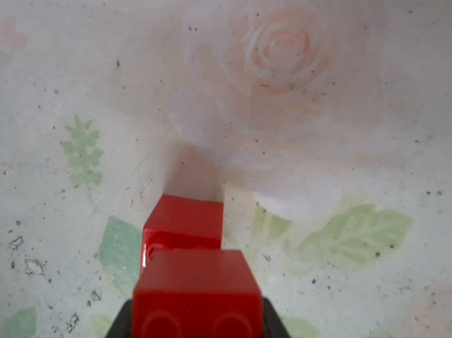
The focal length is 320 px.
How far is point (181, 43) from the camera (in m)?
0.156
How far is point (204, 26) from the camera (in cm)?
15.3
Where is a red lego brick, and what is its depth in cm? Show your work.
Pixel: (197, 297)
Endpoints: (132, 325), (262, 325)
Size in the image = 262 - 132 = 130 px
Physical size: about 3.1 cm
Depth = focal length * physical size / size in the image = 320 * 3.1 / 130 = 7.6 cm
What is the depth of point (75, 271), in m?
0.177
